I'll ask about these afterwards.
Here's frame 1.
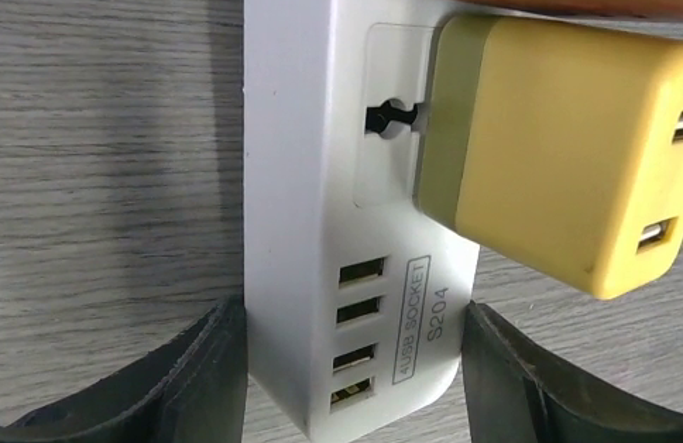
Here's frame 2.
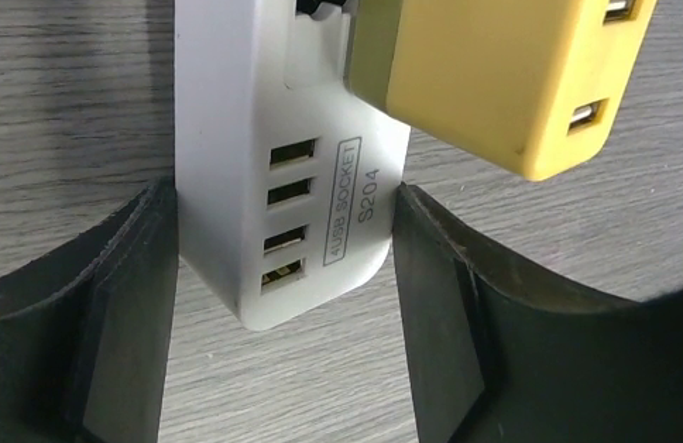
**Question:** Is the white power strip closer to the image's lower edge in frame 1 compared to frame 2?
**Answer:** yes

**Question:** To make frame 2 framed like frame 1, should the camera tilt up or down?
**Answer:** up

